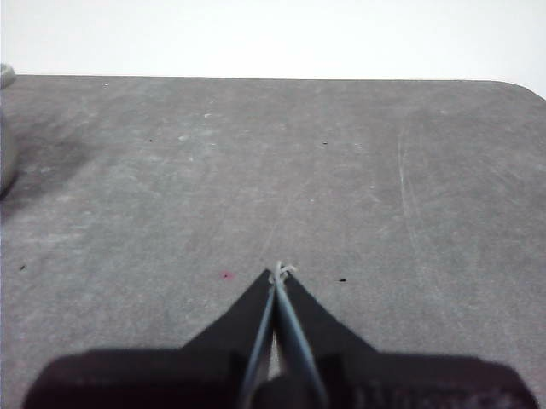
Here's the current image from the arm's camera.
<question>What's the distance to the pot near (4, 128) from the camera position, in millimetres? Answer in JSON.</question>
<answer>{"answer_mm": 354}</answer>
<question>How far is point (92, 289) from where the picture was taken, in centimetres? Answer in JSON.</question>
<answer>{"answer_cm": 28.2}</answer>
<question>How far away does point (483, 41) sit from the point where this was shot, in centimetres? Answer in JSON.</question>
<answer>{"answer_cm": 66.7}</answer>
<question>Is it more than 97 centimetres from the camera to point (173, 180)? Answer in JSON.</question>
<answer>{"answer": false}</answer>
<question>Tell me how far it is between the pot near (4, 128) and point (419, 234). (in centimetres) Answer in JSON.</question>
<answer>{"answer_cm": 38.8}</answer>
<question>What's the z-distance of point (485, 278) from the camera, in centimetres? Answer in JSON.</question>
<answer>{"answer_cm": 29.6}</answer>
